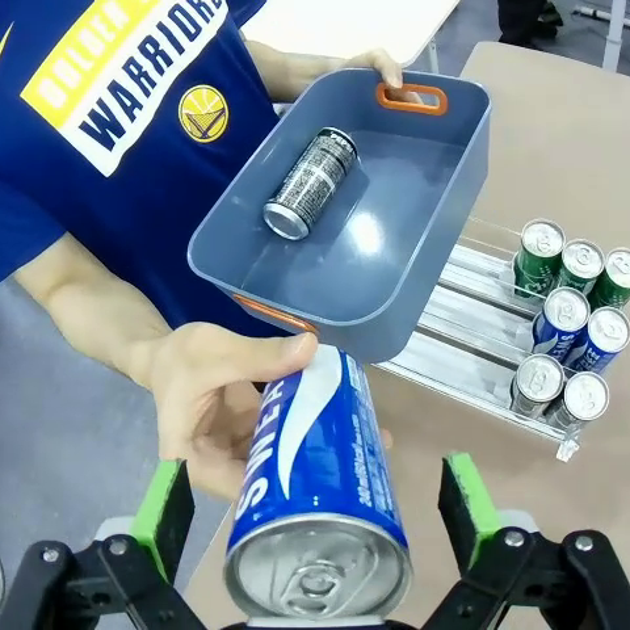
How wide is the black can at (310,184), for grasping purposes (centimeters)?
Looks like 4.7 centimeters.
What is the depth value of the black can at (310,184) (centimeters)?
Roughly 44.2 centimeters.
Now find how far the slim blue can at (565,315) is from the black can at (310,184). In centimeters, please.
Roughly 29.6 centimeters in a straight line.
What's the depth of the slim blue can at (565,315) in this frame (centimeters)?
It's 45.3 centimeters away.
